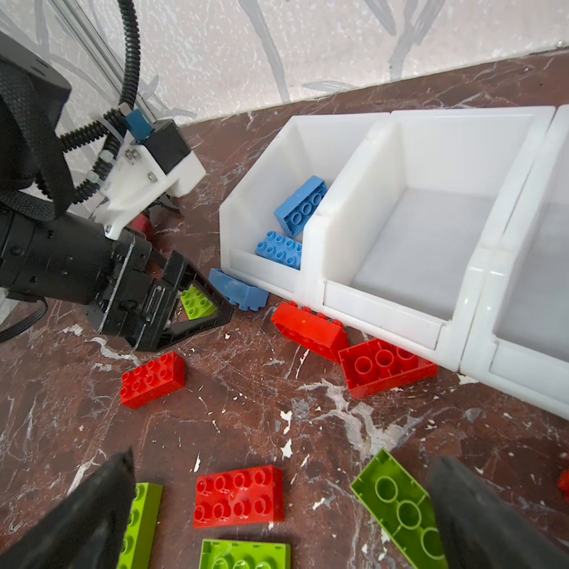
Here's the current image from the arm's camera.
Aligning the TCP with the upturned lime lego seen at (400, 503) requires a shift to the right.
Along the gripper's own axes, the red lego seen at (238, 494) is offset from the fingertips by 1.0 inches to the left, 5.6 inches down and 3.2 inches forward.
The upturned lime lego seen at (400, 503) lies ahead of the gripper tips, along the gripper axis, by 2.0 inches.
